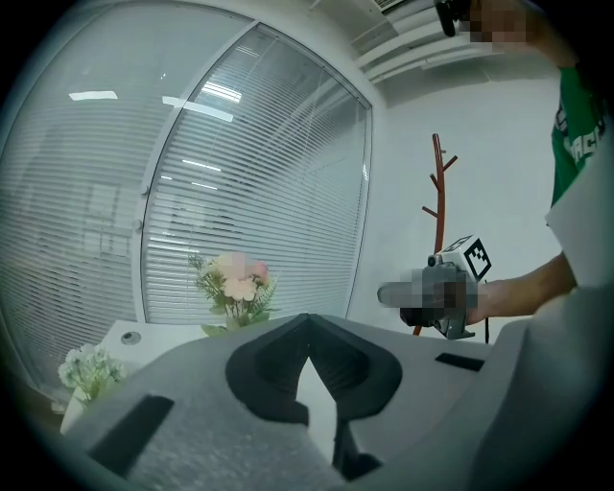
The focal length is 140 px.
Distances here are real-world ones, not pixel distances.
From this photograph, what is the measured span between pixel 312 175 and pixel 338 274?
60.3 cm

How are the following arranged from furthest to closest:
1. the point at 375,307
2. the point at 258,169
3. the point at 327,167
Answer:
the point at 375,307 > the point at 327,167 > the point at 258,169

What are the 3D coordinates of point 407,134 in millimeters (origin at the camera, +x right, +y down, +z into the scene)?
(792, -886, 860)

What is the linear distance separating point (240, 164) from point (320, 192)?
16.43 inches

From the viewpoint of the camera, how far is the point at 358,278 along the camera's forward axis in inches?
38.55

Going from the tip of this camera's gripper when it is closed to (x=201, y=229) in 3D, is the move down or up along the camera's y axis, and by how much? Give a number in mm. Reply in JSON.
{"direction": "up", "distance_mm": 105}

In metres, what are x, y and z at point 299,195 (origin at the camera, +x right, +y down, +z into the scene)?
(-0.041, -0.235, 0.662)

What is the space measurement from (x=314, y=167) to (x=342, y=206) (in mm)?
295

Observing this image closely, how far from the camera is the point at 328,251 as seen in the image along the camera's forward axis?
0.82m

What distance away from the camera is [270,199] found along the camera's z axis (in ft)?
1.89

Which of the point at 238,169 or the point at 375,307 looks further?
the point at 375,307

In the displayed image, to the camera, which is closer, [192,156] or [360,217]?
[192,156]

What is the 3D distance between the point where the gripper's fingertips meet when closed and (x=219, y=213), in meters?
0.51

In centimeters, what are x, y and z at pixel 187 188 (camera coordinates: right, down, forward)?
(-40.1, -18.7, 38.1)

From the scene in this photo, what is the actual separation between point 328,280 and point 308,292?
0.513 feet

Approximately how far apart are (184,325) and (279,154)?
30.81 inches

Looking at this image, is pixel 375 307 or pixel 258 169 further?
pixel 375 307

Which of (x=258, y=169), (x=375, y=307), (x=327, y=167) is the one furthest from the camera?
(x=375, y=307)

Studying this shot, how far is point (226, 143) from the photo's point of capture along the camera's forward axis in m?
0.43

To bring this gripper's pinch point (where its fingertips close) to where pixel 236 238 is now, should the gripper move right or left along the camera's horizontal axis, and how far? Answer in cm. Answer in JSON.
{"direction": "left", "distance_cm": 27.7}

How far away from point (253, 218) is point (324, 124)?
0.70 metres

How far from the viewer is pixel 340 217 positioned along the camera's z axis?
85.8 centimetres

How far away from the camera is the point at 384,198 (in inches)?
37.05

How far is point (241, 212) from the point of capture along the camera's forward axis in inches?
20.10

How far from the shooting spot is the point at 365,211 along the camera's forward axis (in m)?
0.97

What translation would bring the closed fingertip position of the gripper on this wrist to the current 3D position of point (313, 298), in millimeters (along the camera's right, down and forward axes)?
(18, 250, 671)

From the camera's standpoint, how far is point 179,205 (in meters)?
0.37
